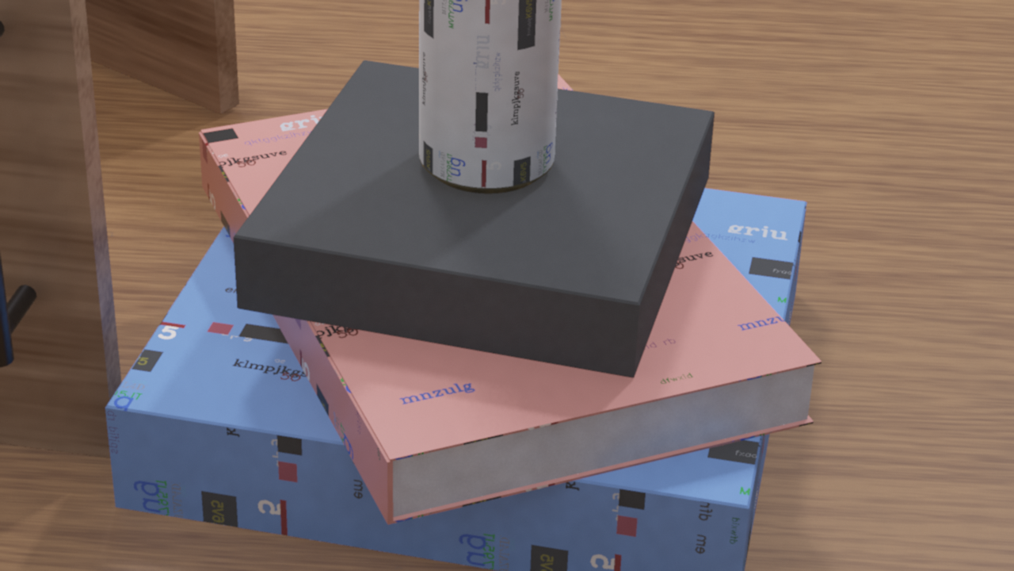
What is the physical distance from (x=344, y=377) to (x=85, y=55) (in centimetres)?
14.8

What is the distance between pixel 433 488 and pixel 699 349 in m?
0.116

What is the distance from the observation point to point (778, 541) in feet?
2.567

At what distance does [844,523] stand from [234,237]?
261 mm

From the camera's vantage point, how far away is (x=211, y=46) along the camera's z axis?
103.5 cm

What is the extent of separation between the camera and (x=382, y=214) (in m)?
0.764

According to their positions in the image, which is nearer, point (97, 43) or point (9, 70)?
point (9, 70)

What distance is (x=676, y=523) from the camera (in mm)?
732

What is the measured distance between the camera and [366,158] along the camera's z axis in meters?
0.800

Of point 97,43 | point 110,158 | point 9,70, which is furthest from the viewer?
point 97,43

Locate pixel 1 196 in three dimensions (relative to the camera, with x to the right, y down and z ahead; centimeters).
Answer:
(-18.7, -3.3, 75.1)

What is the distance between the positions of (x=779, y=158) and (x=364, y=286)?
354 millimetres

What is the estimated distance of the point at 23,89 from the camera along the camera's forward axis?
724mm

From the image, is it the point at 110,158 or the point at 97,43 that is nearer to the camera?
the point at 110,158

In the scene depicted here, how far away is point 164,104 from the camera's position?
106.7cm

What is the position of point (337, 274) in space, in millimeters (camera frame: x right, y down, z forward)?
(-62, -4, 746)

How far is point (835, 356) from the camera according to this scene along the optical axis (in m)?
0.888
